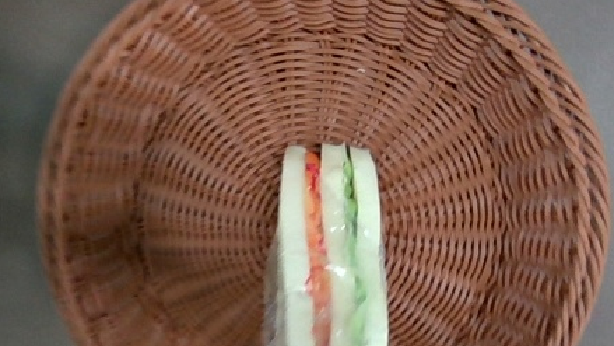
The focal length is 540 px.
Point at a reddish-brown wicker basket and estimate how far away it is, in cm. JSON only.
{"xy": [511, 146], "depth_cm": 28.8}
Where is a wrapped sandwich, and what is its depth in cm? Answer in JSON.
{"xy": [329, 293], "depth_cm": 25.2}
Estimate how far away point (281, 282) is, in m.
0.258
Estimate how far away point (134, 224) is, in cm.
33.2
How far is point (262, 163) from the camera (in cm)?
31.1
